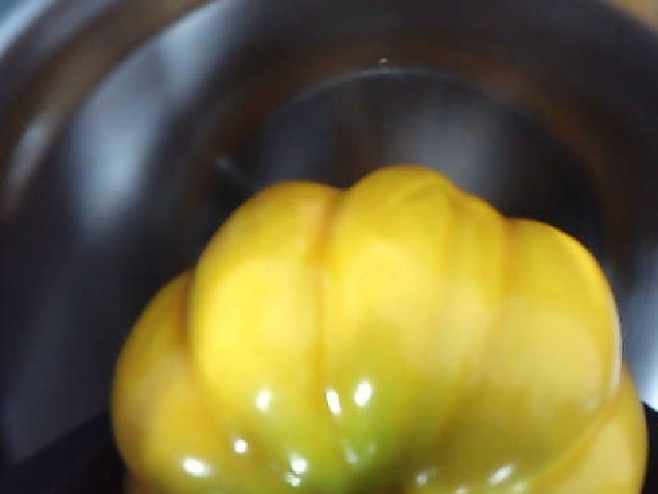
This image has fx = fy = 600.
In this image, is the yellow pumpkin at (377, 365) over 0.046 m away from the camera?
yes
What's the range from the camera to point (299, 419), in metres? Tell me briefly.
Point (299, 419) lies at roughly 0.072 m from the camera.
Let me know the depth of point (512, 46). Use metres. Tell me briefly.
Point (512, 46) sits 0.137 m from the camera.
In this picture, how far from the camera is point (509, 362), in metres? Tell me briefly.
In this image, the depth of point (509, 362) is roughly 0.074 m.
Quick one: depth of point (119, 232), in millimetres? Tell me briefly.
From the lens, point (119, 232) is about 154 mm away.
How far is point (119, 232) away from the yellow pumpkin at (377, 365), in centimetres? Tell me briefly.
A straight line from point (119, 232) to the yellow pumpkin at (377, 365) would be 10.1 cm long.
